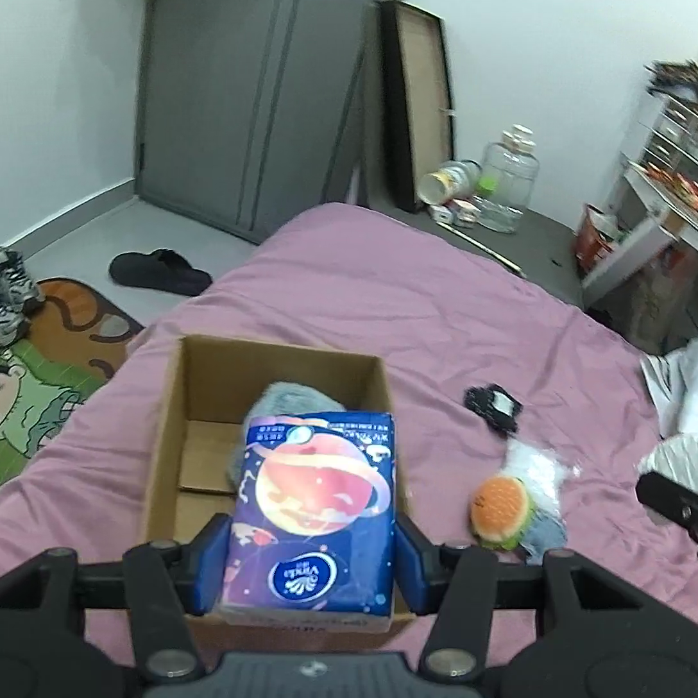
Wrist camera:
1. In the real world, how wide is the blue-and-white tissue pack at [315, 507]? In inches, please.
About 2in, judging by the image.
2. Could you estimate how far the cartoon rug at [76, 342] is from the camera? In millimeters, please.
About 1032mm from the camera.
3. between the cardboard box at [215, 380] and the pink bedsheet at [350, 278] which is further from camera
The pink bedsheet is deeper.
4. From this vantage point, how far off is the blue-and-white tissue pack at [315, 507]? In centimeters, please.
Around 14cm.
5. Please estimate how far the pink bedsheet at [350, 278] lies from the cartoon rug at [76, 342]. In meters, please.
Looks like 0.76m.
